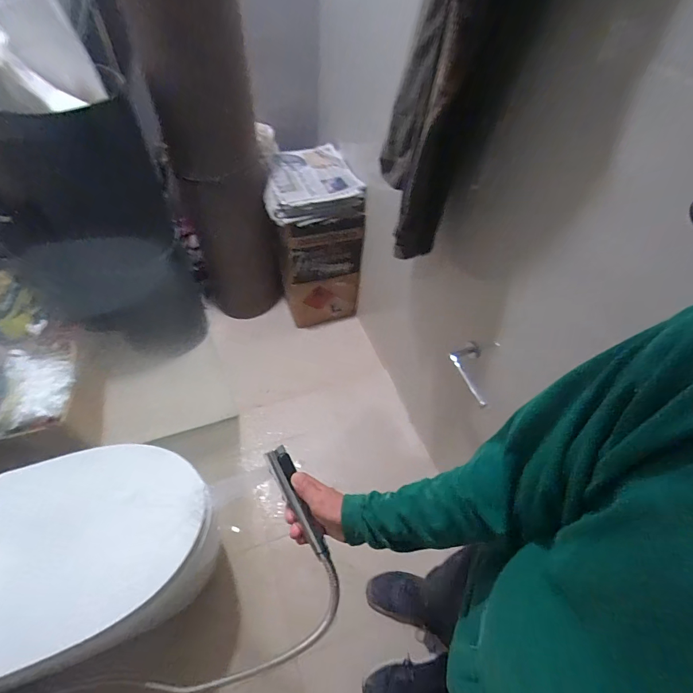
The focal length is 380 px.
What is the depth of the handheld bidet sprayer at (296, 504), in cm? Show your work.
Endpoints: (274, 449), (324, 558)
Actual size ~ 17.2 cm
Size in the image = sqrt((324 - 274)**2 + (558 - 449)**2) = 120 px
Depth = focal length * actual size / size in the image = 380 * 17.2 / 120 = 54.5 cm
